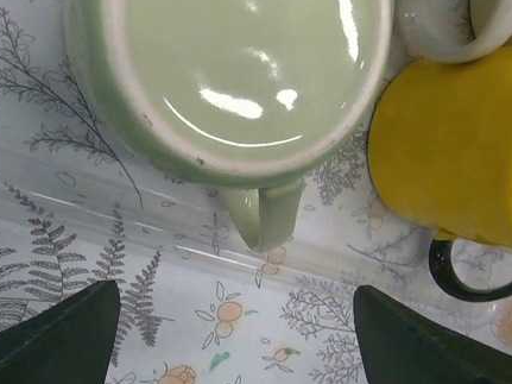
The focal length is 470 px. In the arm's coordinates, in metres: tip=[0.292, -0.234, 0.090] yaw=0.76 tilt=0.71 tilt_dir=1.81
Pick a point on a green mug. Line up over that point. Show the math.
Green mug: at (225, 57)
Where the gripper would land: (175, 239)
Error right in the image ≈ -0.010 m, after correcting for the viewing angle (in raw pixels, the point is right of the landing spot)
Error up in the image ≈ 0.069 m
Image right, in the arm's axes = (cos(yaw), sin(yaw)) = (cos(0.76), sin(0.76)) = (0.725, 0.689)
Image up, in the arm's axes = (-sin(yaw), cos(yaw)) = (-0.689, 0.725)
Move = error right × image right + error up × image up = -0.010 × (0.725, 0.689) + 0.069 × (-0.689, 0.725) = (-0.055, 0.043) m
Goal = tip + move = (0.292, -0.234) + (-0.055, 0.043) = (0.237, -0.191) m
Distance to move = √((-0.055)² + 0.043²) = 0.070 m
Lined up to begin with (within 0.02 m)? 0.070 ≥ 0.02, so no
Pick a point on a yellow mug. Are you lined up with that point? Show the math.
Yellow mug: at (498, 152)
Where the gripper would land: (175, 239)
Error right in the image ≈ 0.097 m
Error up in the image ≈ 0.043 m
Image right, in the arm's axes = (cos(yaw), sin(yaw)) = (cos(0.76), sin(0.76)) = (0.725, 0.689)
Image up, in the arm's axes = (-sin(yaw), cos(yaw)) = (-0.689, 0.725)
Move = error right × image right + error up × image up = 0.097 × (0.725, 0.689) + 0.043 × (-0.689, 0.725) = (0.041, 0.098) m
Goal = tip + move = (0.292, -0.234) + (0.041, 0.098) = (0.333, -0.136) m
Distance to move = √(0.041² + 0.098²) = 0.106 m
Lined up (within 0.02 m)? 0.106 ≥ 0.02, so no
